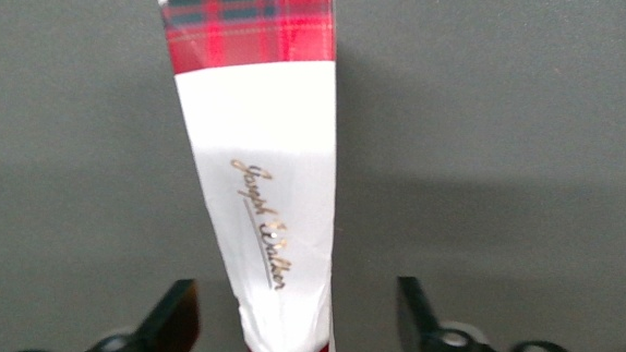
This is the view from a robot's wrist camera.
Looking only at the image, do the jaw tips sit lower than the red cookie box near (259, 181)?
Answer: Yes.
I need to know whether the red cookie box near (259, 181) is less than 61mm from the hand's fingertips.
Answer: No.
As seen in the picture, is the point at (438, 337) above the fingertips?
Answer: No.
